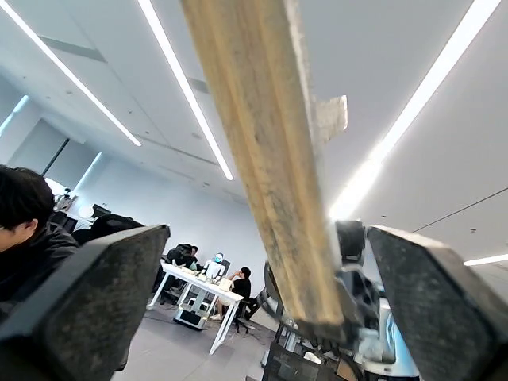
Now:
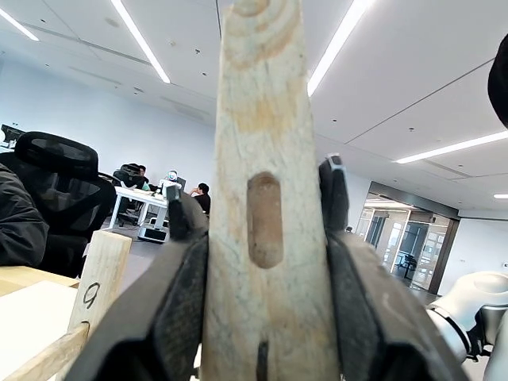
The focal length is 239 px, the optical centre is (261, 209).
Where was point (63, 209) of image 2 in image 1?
hidden
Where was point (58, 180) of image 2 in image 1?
hidden
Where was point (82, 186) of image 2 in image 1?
hidden
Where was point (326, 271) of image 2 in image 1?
moved
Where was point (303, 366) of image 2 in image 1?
out of view
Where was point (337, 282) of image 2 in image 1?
on the gripper
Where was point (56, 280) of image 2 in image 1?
hidden
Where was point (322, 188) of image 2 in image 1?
moved
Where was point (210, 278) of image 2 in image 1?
out of view
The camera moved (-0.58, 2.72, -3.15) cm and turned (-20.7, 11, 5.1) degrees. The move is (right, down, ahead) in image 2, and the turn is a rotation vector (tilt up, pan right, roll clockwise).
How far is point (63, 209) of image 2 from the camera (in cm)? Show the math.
Same point in image 1: hidden, so can't triangulate
Estimated depth: about 100.4 cm
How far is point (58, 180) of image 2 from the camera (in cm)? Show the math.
Same point in image 1: hidden, so can't triangulate
Estimated depth: about 100.7 cm
